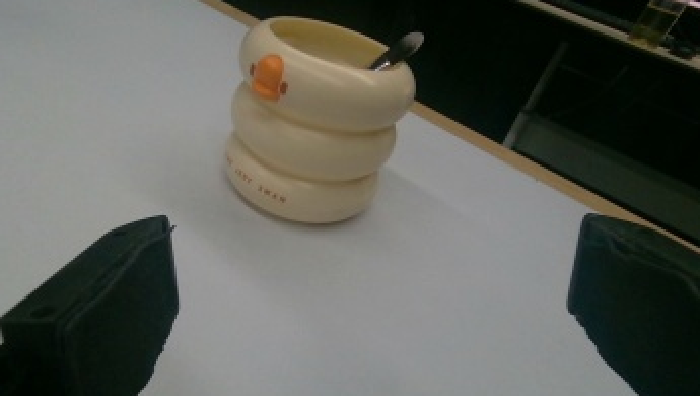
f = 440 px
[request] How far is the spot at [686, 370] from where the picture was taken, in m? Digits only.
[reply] 0.068
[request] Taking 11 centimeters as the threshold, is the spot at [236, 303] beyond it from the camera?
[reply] Yes
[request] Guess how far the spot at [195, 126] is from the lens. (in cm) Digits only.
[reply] 32.8
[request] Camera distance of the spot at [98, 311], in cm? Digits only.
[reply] 6.0
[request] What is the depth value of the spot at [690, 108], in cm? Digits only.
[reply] 142.6
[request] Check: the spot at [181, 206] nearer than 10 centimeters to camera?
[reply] No
